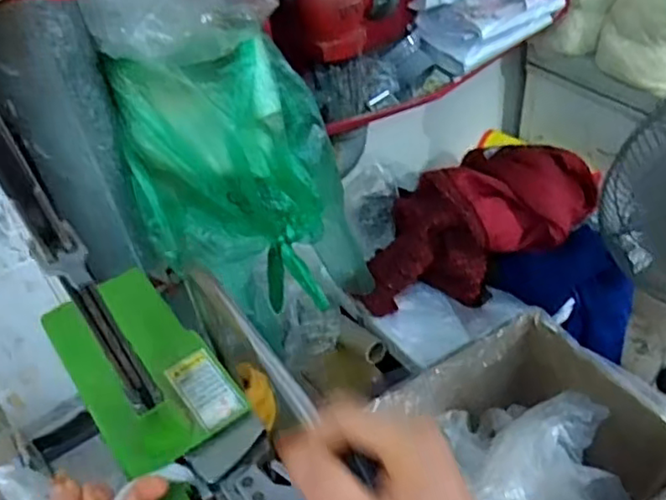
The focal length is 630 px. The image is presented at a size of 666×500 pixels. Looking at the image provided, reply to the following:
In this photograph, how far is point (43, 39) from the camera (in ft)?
2.12

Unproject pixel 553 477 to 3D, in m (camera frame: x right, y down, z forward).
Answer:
(0.308, 0.318, 0.867)

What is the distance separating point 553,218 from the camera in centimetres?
109.2

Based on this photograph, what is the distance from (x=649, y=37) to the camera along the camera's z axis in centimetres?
103.0

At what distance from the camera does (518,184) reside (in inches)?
43.24

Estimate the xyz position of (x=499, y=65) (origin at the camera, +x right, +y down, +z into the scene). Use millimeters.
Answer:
(351, -388, 1336)

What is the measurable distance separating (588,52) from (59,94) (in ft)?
2.96

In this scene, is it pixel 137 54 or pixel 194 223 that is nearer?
pixel 137 54

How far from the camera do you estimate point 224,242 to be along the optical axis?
0.84 m

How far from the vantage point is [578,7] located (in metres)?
1.14

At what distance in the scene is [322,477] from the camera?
0.30 meters

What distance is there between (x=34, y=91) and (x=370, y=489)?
572mm

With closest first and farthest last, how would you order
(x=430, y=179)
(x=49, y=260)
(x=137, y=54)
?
(x=49, y=260) < (x=137, y=54) < (x=430, y=179)

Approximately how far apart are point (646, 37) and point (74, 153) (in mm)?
894

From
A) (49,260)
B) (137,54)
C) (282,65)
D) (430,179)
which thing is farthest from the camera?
(430,179)

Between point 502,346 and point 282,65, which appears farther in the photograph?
point 502,346

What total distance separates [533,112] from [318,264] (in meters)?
0.60

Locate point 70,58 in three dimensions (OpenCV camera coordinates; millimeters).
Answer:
(-271, -198, 671)

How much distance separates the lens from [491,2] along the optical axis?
1057 millimetres

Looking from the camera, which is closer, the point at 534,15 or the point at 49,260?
the point at 49,260

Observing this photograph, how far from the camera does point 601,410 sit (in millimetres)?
902

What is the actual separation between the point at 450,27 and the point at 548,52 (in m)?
0.26

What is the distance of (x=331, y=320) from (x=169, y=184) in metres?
0.42
